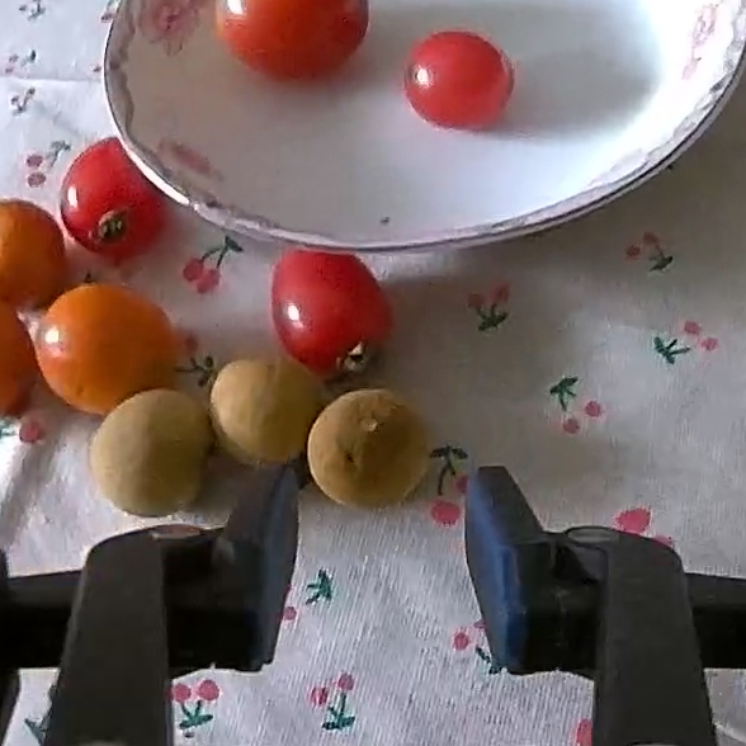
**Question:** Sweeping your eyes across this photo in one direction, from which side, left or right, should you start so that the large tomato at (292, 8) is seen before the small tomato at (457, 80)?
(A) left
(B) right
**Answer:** A

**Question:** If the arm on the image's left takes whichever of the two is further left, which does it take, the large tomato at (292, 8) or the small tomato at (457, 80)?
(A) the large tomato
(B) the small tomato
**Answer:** A

